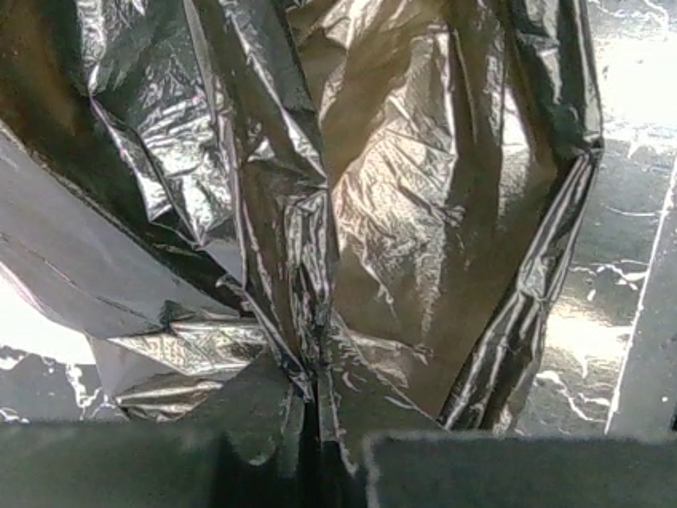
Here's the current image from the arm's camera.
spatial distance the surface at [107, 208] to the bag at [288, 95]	4.7 cm.
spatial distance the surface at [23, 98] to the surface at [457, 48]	10.6 cm.
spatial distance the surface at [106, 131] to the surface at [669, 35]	33.2 cm.
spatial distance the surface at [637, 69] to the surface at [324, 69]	26.2 cm.
